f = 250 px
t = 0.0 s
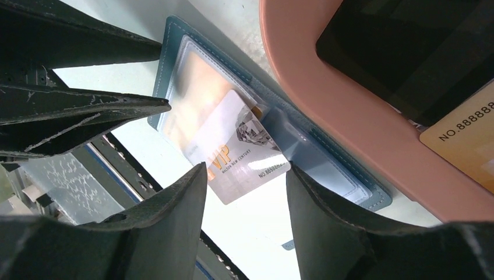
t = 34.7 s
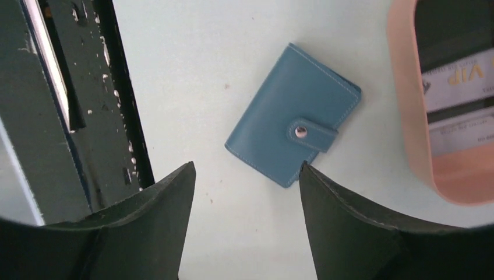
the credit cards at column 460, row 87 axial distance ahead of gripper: 3 inches
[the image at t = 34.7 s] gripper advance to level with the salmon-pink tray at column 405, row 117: 3 inches
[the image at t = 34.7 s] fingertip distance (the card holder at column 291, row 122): 3 inches
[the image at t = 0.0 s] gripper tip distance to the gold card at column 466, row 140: 4 inches
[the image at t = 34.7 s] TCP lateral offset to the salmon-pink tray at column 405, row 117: 5 inches to the right
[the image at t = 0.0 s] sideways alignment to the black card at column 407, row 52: 2 inches to the right
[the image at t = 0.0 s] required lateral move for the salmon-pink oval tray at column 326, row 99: right
